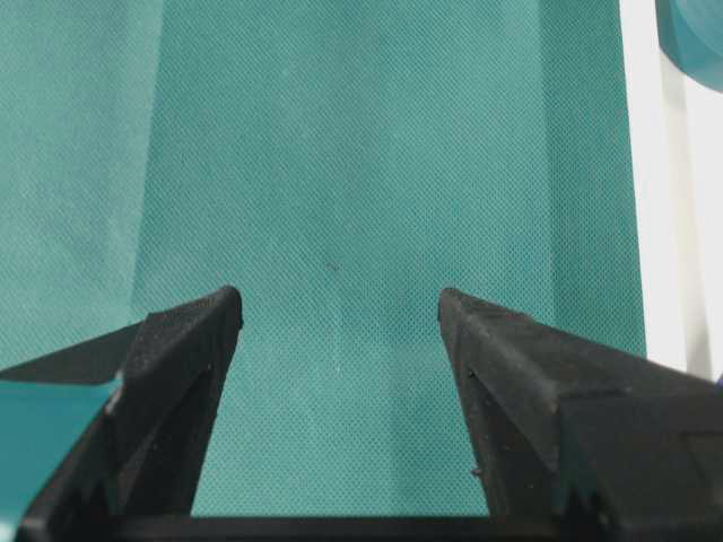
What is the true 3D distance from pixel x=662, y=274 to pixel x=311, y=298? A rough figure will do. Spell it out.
Twelve centimetres

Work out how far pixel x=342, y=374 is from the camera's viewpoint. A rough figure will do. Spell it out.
Twenty-four centimetres

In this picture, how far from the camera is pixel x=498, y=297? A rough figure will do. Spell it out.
Twenty-five centimetres

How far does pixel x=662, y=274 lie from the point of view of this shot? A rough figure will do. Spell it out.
Twenty-five centimetres

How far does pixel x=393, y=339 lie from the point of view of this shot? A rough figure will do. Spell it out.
Twenty-four centimetres

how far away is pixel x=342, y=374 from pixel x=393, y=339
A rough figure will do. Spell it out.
Two centimetres

